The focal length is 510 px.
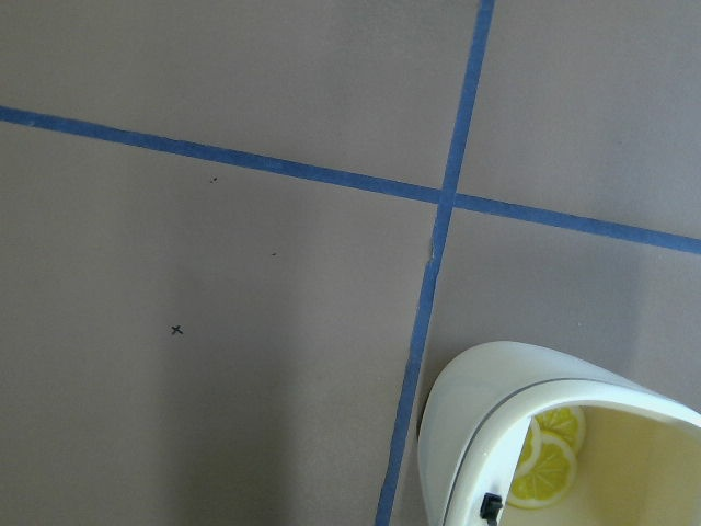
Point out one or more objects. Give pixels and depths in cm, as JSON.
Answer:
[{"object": "white container", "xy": [493, 379], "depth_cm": 26.3}]

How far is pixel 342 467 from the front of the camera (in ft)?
1.183

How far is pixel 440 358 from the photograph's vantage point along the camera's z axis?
357 millimetres

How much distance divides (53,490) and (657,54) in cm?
52.2

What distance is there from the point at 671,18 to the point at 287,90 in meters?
0.268

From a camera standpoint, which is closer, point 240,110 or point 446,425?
point 446,425

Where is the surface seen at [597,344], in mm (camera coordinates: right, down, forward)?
(173, 59, 357)

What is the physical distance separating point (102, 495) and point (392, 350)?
0.231m

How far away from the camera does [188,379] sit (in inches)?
14.02

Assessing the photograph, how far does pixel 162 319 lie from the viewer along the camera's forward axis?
35.3 cm

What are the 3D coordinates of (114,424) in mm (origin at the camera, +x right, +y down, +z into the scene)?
(-168, 115, 357)

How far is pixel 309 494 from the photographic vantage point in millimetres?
361

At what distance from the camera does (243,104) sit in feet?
1.133

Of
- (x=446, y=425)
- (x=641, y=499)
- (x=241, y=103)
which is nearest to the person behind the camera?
(x=446, y=425)

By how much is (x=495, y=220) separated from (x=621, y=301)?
0.349ft

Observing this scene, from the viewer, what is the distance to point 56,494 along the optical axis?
0.359 m

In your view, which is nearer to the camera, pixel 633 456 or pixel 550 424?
pixel 633 456

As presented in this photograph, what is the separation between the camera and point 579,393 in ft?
0.720
